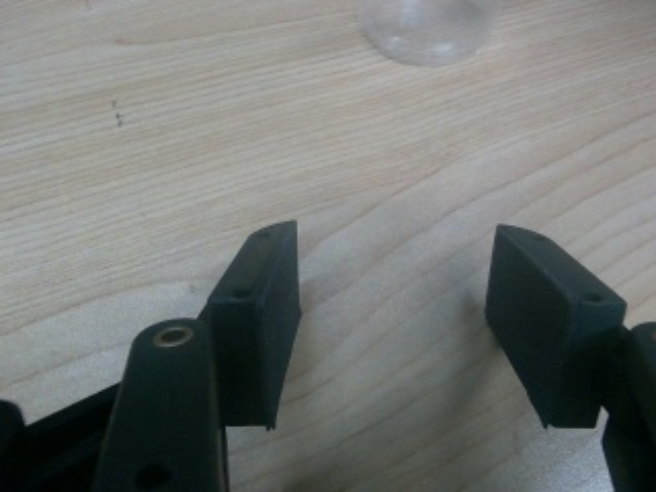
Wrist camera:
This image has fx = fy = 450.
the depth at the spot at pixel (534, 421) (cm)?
About 9.5 centimeters.
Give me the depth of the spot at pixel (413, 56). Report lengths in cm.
About 15.3 centimeters.
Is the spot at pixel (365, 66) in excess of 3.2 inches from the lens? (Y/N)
Y.
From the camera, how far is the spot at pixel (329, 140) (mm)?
About 136 millimeters.
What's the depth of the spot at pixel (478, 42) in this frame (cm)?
About 15.6 centimeters.
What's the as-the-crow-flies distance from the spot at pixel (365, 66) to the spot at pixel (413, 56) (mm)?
About 17 millimeters.
